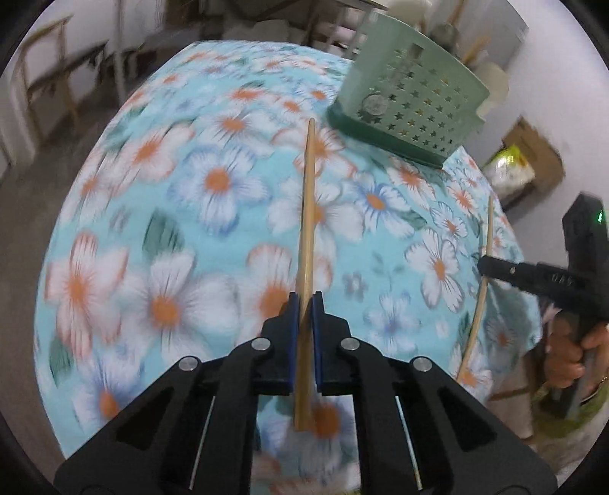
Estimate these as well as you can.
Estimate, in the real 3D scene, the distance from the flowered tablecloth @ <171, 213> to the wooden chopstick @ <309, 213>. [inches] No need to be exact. ~3 inches
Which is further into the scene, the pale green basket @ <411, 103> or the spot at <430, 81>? the pale green basket @ <411, 103>
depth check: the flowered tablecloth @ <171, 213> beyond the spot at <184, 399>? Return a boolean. true
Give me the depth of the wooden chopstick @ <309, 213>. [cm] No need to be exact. ~15 centimetres
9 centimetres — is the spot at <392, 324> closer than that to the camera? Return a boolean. false
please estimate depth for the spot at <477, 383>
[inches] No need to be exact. ~5 inches
